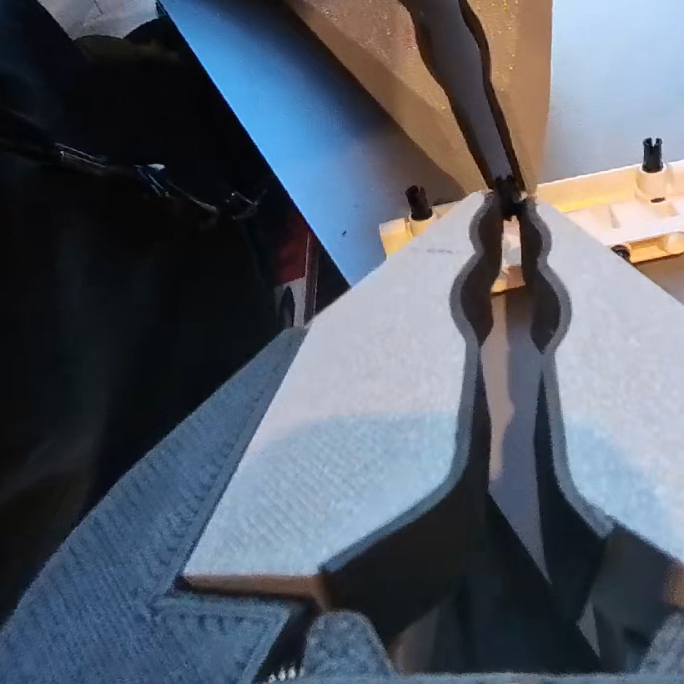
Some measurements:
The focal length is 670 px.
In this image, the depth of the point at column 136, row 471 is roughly 0.08 m.
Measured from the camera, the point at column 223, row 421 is 0.09 m away.
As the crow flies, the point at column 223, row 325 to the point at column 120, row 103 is 0.09 m.
